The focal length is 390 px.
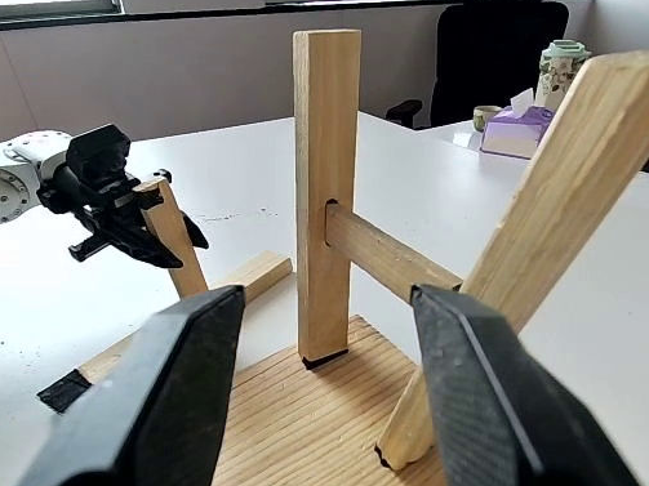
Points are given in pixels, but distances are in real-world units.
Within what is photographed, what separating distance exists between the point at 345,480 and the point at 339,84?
0.699ft

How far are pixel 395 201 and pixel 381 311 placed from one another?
232 millimetres

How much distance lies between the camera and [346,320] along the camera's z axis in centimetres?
27.0

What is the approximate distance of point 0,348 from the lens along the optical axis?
1.138 ft

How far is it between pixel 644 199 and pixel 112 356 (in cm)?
64.4

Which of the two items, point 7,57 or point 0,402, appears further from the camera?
point 7,57

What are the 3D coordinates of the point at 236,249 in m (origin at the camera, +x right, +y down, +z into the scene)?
(-0.101, 0.008, 0.457)

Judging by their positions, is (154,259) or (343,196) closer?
(343,196)

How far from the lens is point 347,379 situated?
0.858ft

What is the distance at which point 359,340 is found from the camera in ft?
0.958

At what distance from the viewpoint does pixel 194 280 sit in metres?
0.330

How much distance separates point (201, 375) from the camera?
0.248 ft

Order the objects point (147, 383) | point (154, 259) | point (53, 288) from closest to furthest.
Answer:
1. point (147, 383)
2. point (154, 259)
3. point (53, 288)

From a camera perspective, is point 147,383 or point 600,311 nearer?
point 147,383

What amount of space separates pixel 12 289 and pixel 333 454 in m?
0.397

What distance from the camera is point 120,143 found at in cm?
31.1

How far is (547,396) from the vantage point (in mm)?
57

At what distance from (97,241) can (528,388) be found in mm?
339

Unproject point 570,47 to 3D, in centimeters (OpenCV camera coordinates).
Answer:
(47.2, -37.4, 76.0)

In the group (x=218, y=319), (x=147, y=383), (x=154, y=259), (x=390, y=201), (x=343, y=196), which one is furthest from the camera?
(x=390, y=201)

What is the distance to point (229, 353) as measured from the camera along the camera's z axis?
89 millimetres

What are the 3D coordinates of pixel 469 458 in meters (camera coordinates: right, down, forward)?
(0.026, 0.038, 0.066)

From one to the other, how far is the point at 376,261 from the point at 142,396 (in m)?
0.159
